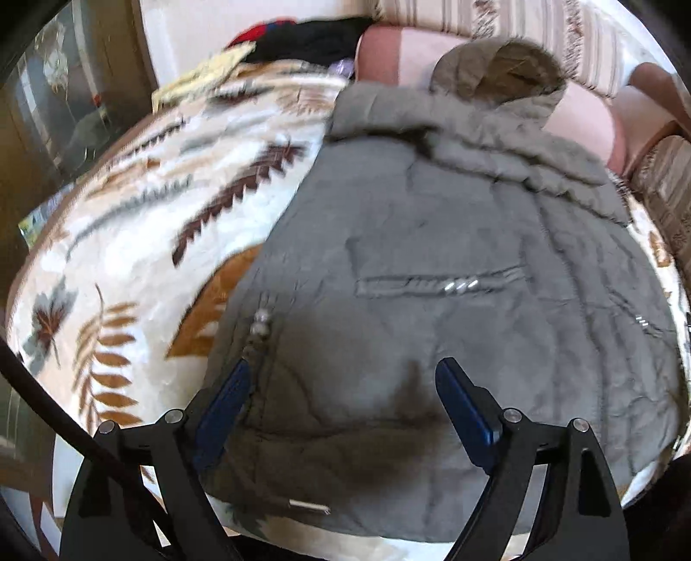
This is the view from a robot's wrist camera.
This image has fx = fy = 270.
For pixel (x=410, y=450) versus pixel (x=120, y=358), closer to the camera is pixel (x=410, y=450).
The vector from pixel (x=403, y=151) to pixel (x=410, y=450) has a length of 0.296 m.
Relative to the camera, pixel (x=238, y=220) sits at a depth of 0.251 m.
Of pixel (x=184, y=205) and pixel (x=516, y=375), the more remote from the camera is pixel (x=184, y=205).
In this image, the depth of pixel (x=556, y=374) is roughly 0.138 m.
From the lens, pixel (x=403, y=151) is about 0.279 m away.
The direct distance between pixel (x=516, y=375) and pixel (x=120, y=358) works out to 0.310 m.
